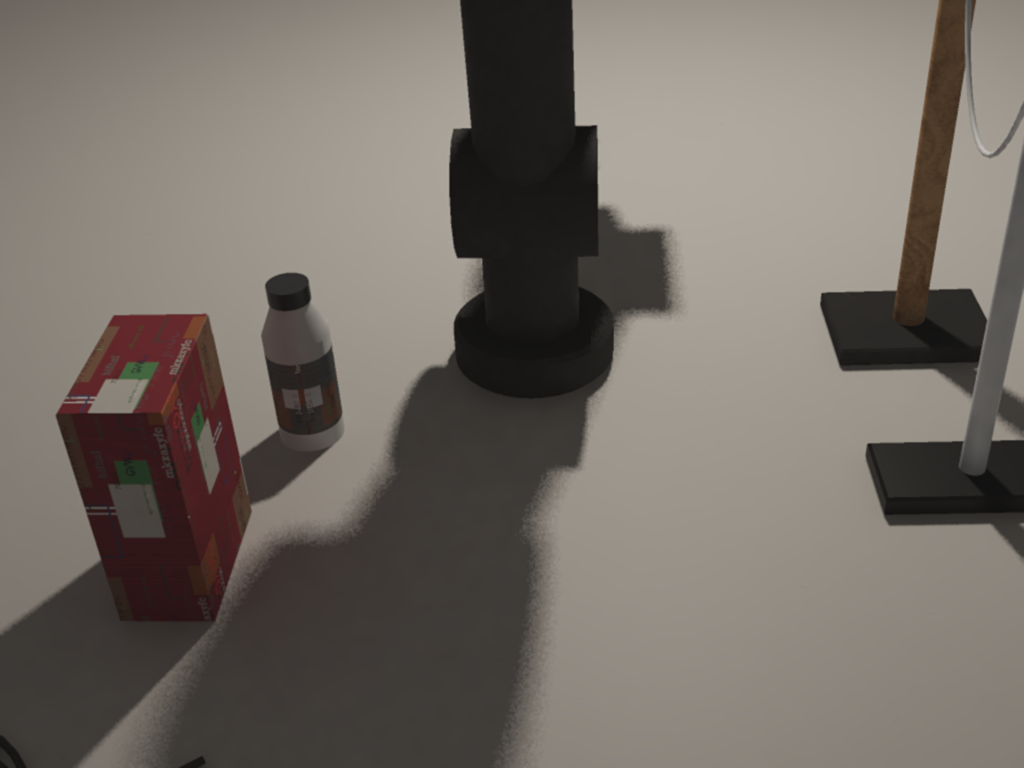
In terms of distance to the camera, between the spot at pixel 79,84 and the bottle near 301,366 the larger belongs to the spot at pixel 79,84.
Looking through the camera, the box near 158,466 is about 713 mm away.
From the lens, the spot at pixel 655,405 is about 945 mm away.
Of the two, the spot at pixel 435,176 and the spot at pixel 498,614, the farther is the spot at pixel 435,176.
